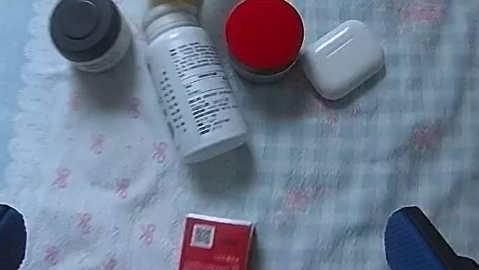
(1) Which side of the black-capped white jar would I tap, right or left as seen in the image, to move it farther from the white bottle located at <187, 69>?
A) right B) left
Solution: A
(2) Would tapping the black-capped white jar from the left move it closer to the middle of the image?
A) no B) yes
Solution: B
